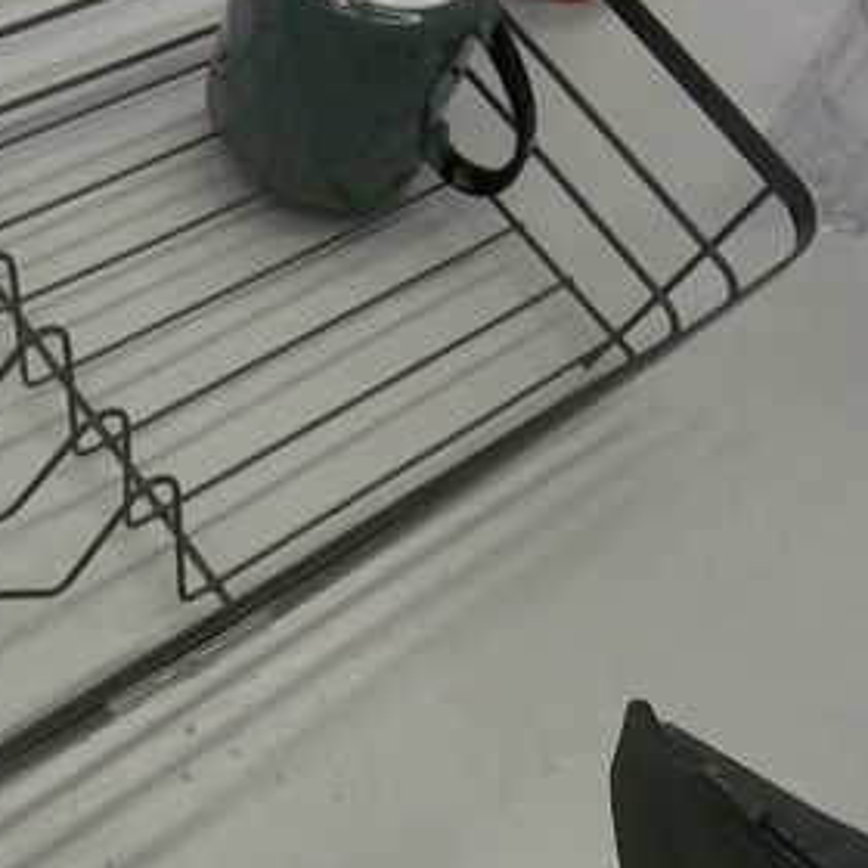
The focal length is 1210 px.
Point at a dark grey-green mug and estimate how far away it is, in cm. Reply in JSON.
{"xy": [358, 7], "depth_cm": 37.7}
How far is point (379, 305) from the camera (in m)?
0.471
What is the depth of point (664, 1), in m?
0.577
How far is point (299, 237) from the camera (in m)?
0.475
